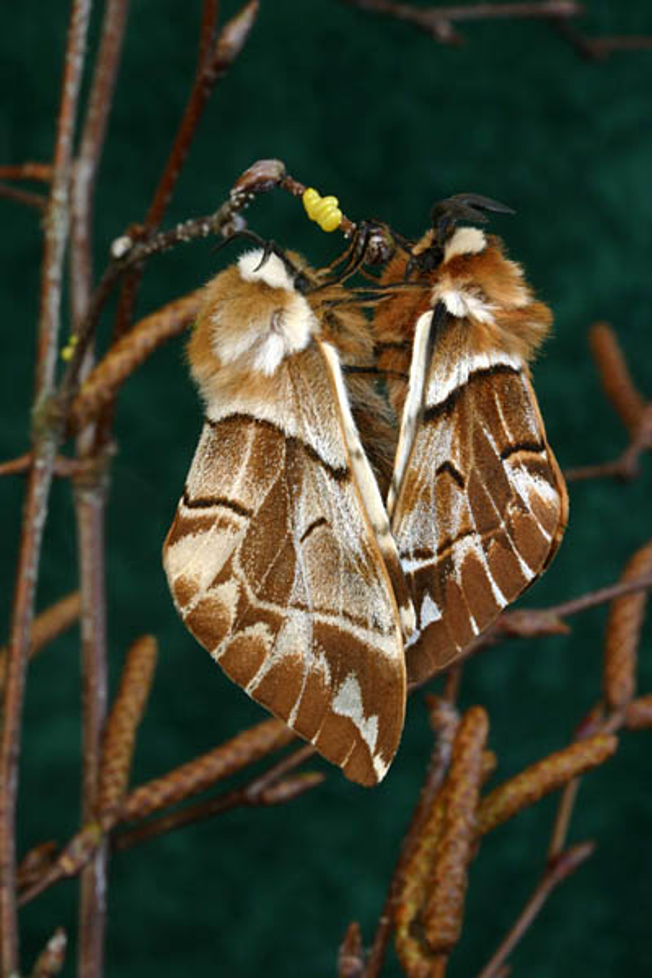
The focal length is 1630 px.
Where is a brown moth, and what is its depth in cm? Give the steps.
Position in the image: (290, 514)
Opposite edges: (256, 250), (344, 773)
Apparent span = √((344 − 256)² + (773 − 250)²) = 530 px
Real span ≈ 3.5 cm
Distance = focal length × real span / apparent span = 1630 × 3.5 / 530 = 10.8 cm
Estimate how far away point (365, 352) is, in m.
0.113
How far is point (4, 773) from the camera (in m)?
0.114
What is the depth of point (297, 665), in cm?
10.7
